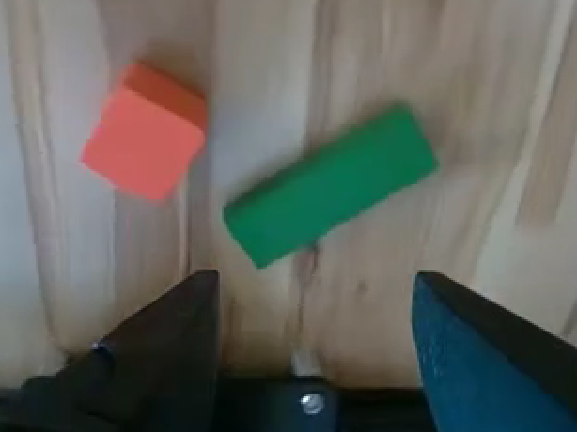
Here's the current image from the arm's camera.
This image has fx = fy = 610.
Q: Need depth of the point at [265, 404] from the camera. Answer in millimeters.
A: 250 millimeters.
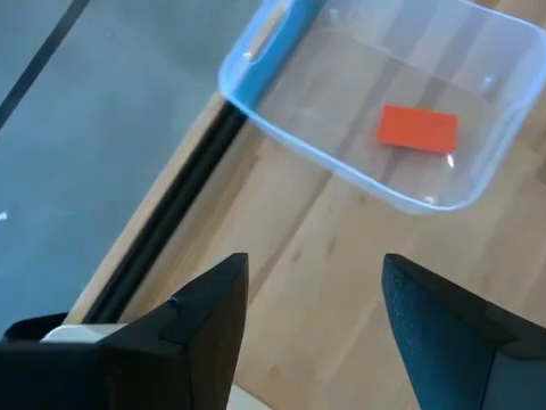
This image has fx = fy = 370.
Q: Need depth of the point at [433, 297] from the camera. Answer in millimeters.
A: 77 millimeters.
